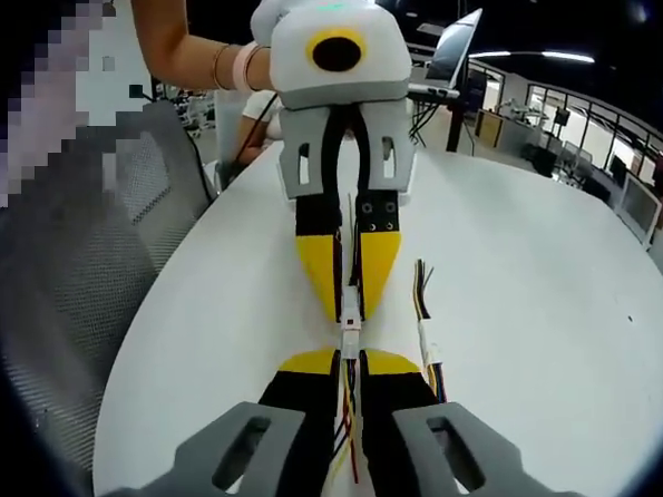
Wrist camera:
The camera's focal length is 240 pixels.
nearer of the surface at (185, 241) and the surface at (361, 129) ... the surface at (361, 129)
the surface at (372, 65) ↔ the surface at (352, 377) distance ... 6.3 in
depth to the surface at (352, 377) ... 4.4 in
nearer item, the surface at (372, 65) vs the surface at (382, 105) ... the surface at (372, 65)
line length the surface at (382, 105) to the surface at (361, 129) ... 0.8 in
